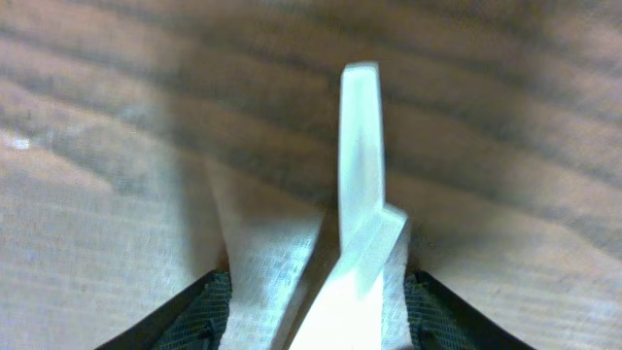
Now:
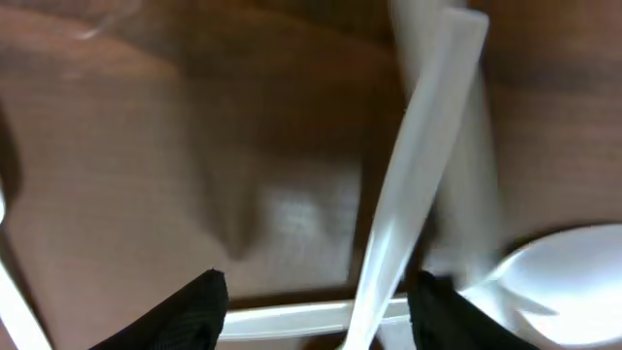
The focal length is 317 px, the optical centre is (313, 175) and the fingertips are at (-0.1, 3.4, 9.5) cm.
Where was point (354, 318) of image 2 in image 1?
out of view
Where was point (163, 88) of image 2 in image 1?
[94, 200]
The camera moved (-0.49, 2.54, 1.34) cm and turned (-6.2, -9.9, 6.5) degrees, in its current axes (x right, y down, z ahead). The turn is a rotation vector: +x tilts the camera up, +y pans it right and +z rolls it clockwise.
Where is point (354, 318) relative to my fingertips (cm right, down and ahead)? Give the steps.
Match in image 1: out of view, so can't triangulate
Estimated depth ≈ 10.8 cm
Right of the camera = (x - centre x) * depth / focal length = (354 - 313) * 10.8 / 317 = 1.4 cm
Down from the camera = (y - centre y) * depth / focal length = (318 - 175) * 10.8 / 317 = 4.9 cm
Offset = (right, down, depth) - fingertips = (1.4, 4.9, 10.8) - (-0.1, 3.4, 9.5) = (1.5, 1.5, 1.3) cm
Would the fingertips close on that exact spot? no
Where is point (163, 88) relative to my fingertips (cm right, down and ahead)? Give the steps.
Match in image 1: (94, 200)
Lens distortion: small
With the camera's turn undone = (94, 200) rotated by (6.2, 9.9, -6.5) degrees = (170, 184)
Parallax in y = 184 - 88 = 96 px
Pixels from centre = 184 - 175 = 9 px
Depth = (focal length * move down - pixels from centre * move ahead) / parallax = (317 * 2.54 - 9 * 1.34) / 96 = (805.18 - 12.06) / 96 = 793.12 / 96 = 8.3 cm
Right of the camera = (x - centre x) * depth / focal length = (163 - 313) * 8.3 / 317 = -3.9 cm
Down from the camera = (y - centre y) * depth / focal length = (88 - 175) * 8.3 / 317 = -2.3 cm
Offset = (right, down, depth) - fingertips = (-3.9, -2.3, 8.3) - (-0.1, 3.4, 9.5) = (-3.8, -5.7, -1.2) cm
Would the fingertips close on that exact spot? no
